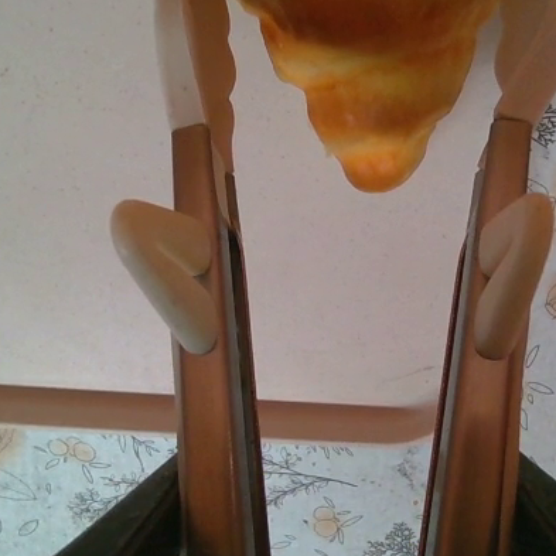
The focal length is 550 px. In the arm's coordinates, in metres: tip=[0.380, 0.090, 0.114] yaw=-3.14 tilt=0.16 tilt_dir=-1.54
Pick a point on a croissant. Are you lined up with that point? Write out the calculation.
Croissant: at (365, 71)
Going straight down, the gripper lands at: (341, 292)
Error right in the picture ≈ 0.007 m
Error up in the picture ≈ 0.069 m
Picture right, in the arm's axes = (cos(yaw), sin(yaw)) = (cos(-3.14), sin(-3.14)) = (-1.000, -0.002)
Picture up, in the arm's axes = (-sin(yaw), cos(yaw)) = (0.002, -1.000)
Move = error right · picture right + error up · picture up = 0.007 · (-1.000, -0.002) + 0.069 · (0.002, -1.000) = (-0.007, -0.069) m
New position = tip + move = (0.380, 0.090) + (-0.007, -0.069) = (0.373, 0.021) m
Length of the move = √((-0.007)² + (-0.069)²) = 0.069 m
Lined up (within 0.02 m)? 0.069 ≥ 0.02, so no
